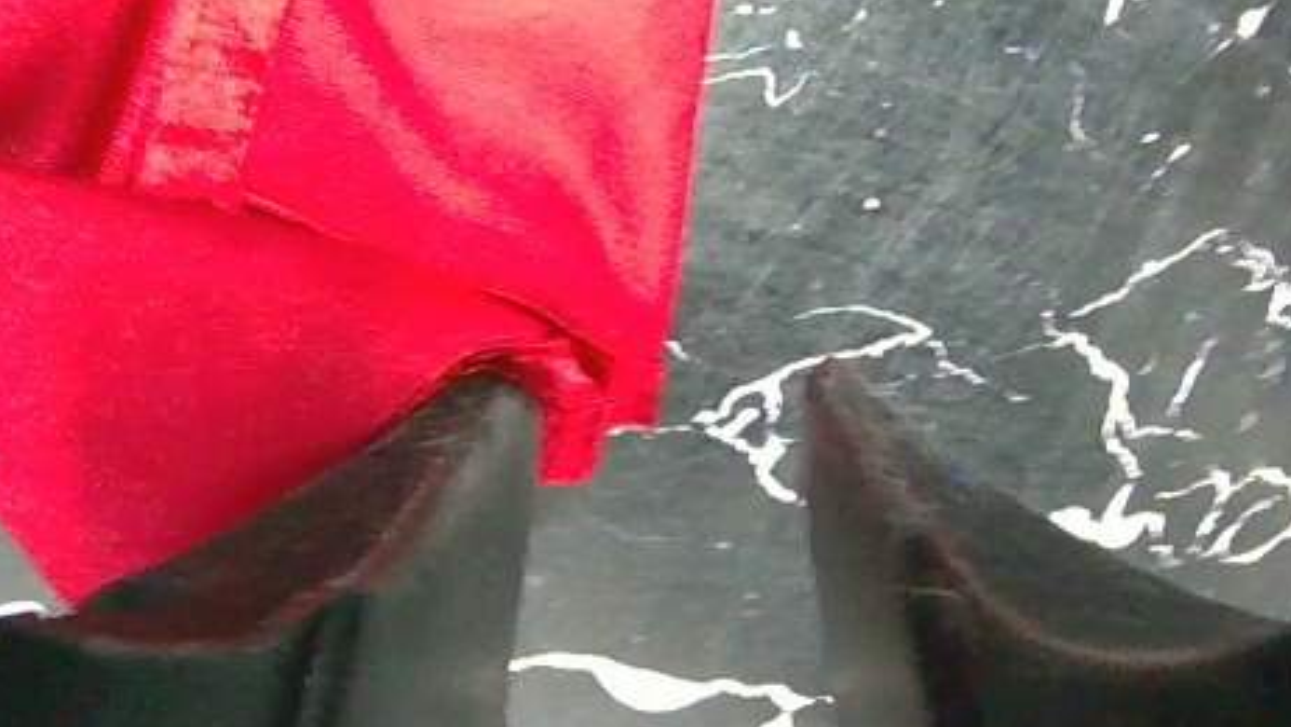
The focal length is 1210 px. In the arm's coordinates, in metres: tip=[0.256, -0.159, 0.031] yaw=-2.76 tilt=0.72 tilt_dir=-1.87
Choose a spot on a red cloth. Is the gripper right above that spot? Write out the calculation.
Red cloth: pixel (213, 160)
Where the gripper would land: (627, 344)
Error right in the image ≈ -0.048 m
Error up in the image ≈ 0.032 m
Image right, in the arm's axes = (cos(yaw), sin(yaw)) = (cos(-2.76), sin(-2.76)) = (-0.928, -0.372)
Image up, in the arm's axes = (-sin(yaw), cos(yaw)) = (0.372, -0.928)
Move = error right × image right + error up × image up = -0.048 × (-0.928, -0.372) + 0.032 × (0.372, -0.928) = (0.056, -0.012) m
Target = tip + move = (0.256, -0.159) + (0.056, -0.012) = (0.312, -0.171) m
Distance to move = √(0.056² + (-0.012)²) = 0.057 m
Lined up (within 0.02 m)? 0.057 ≥ 0.02, so no
